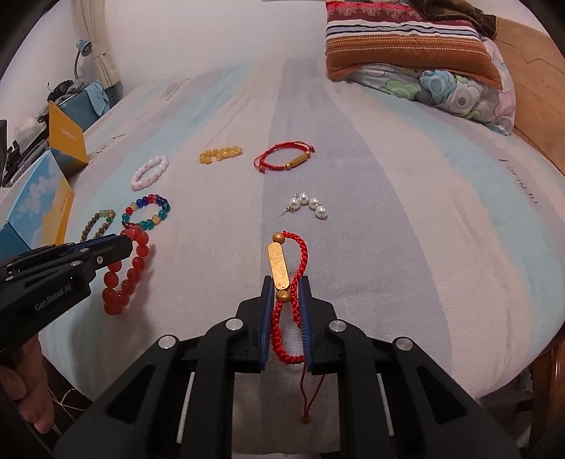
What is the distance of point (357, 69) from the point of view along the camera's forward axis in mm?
602

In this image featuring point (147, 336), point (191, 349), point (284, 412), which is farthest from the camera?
point (147, 336)

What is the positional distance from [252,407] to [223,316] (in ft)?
0.23

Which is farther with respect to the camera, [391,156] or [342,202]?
[391,156]

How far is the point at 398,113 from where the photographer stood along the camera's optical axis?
17.05 inches

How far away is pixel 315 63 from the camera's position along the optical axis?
2.637 feet

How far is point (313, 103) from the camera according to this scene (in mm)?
455

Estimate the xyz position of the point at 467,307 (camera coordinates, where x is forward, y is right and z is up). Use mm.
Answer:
(130, 153, -66)

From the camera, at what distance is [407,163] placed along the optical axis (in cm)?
26.2

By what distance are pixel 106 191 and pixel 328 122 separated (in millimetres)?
407

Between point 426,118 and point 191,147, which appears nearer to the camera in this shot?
point 191,147

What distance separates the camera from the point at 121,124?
570 millimetres

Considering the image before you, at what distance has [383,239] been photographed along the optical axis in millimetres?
182

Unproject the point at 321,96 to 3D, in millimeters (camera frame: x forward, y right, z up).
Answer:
(507, 90, 361)

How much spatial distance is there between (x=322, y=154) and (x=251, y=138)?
0.394 ft

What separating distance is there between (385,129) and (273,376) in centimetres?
40.3

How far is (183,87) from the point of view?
738 millimetres
